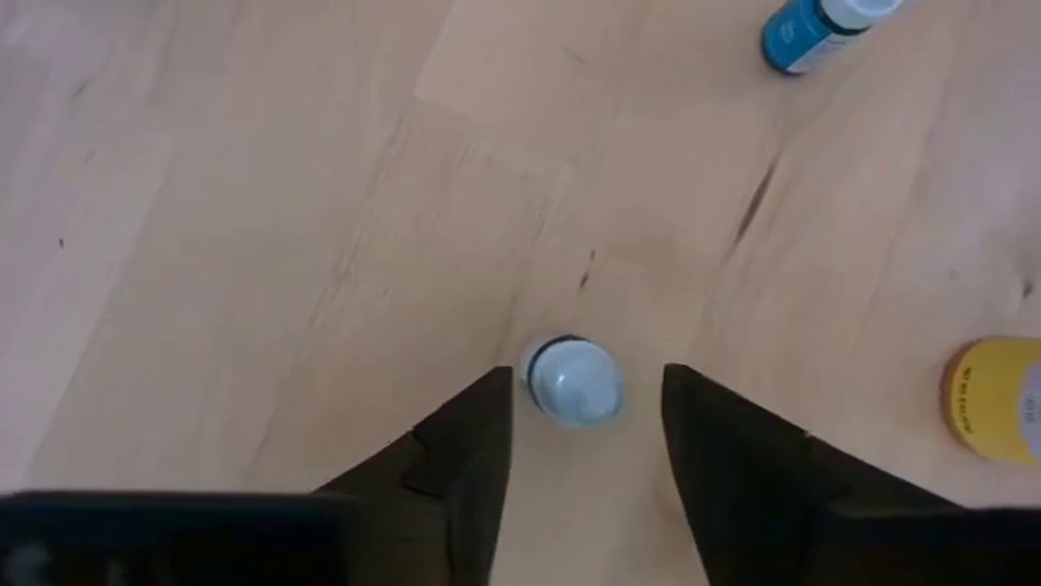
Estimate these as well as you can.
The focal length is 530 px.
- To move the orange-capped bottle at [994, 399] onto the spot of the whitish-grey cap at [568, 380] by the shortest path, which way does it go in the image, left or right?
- Left.
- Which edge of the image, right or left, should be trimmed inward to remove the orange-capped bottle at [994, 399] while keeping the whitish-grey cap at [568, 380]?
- Right.
